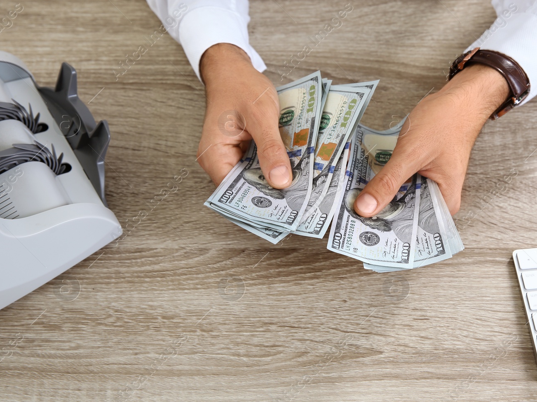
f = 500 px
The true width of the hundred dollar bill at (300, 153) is 5.4 centimetres.
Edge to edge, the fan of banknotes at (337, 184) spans 17.7 centimetres.
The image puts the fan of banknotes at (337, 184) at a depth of 37.5 centimetres.
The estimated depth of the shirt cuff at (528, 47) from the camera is 41.4 centimetres.
